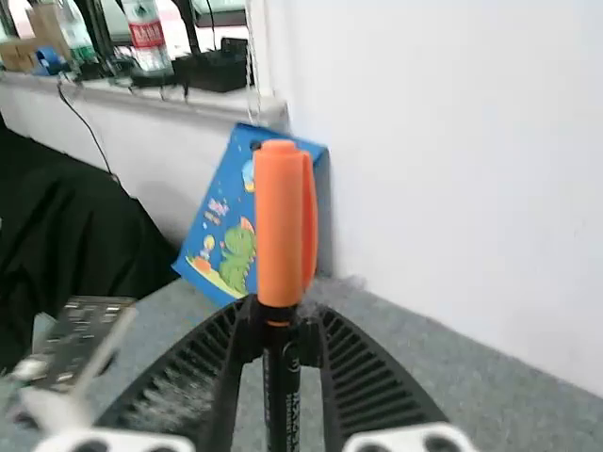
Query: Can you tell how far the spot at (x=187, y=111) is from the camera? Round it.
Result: I'd say 76 centimetres.
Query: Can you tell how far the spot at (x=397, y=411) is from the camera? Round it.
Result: I'd say 9 centimetres.
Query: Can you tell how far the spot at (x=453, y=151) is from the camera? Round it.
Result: I'd say 46 centimetres.
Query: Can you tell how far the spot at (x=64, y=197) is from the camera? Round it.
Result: I'd say 85 centimetres.
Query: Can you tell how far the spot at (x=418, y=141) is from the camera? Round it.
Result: I'd say 49 centimetres.
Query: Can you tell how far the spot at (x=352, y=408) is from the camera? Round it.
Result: I'd say 9 centimetres.
